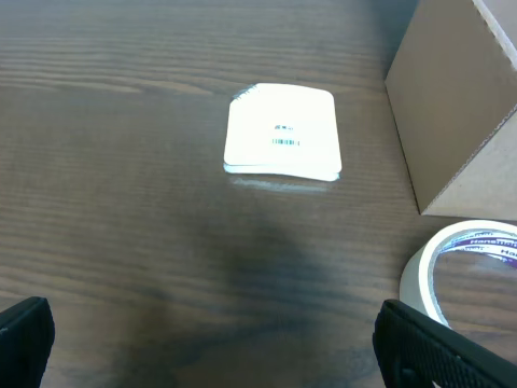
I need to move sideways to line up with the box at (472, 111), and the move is 134 mm right.
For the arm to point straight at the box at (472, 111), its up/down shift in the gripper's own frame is 33 mm up.
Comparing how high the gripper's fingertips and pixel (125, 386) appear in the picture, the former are higher.
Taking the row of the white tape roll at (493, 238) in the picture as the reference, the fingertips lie below it.
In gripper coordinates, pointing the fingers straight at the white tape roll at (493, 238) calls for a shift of 158 mm right and 34 mm down.
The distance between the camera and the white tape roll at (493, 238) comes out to 192 mm.
